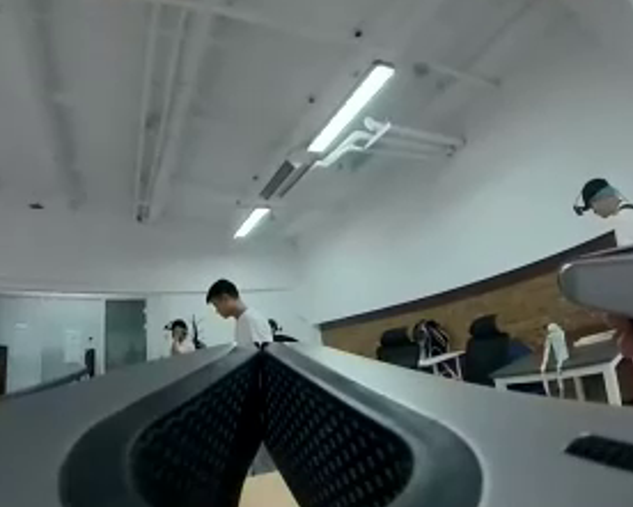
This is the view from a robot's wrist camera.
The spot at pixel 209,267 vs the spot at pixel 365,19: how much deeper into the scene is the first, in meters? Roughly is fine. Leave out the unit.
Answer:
3.2
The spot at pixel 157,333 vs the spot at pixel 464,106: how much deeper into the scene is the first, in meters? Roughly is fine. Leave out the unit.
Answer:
2.5
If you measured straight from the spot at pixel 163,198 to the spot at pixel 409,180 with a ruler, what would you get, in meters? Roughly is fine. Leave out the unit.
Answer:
3.1
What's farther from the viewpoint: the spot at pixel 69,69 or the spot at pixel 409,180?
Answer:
spot at pixel 409,180
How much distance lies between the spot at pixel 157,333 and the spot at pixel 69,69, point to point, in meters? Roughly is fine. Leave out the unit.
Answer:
4.6
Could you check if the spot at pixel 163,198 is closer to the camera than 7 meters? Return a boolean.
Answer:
true
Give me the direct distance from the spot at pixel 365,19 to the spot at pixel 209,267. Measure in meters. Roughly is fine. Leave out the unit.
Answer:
4.3
